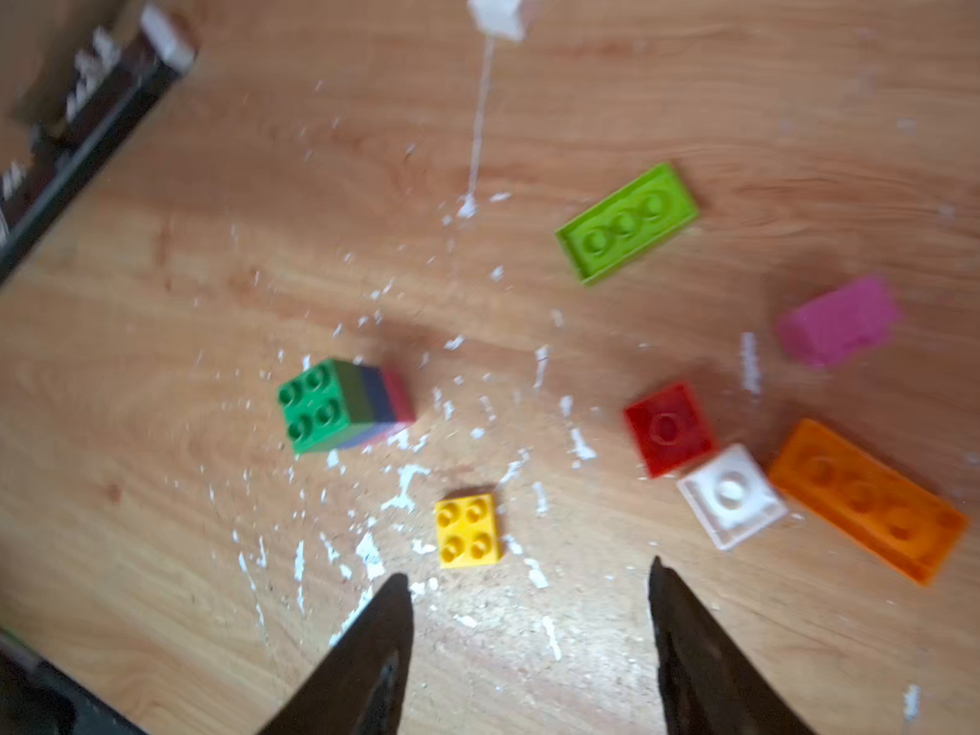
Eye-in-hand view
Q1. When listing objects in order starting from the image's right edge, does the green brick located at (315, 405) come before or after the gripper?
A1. after

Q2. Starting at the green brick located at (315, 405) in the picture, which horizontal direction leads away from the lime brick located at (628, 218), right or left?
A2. left

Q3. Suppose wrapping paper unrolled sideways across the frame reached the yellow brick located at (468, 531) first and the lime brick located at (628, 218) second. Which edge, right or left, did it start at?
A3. left

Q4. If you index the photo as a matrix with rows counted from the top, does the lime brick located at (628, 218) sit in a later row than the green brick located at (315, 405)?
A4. no

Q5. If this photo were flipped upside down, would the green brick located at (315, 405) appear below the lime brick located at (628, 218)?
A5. no

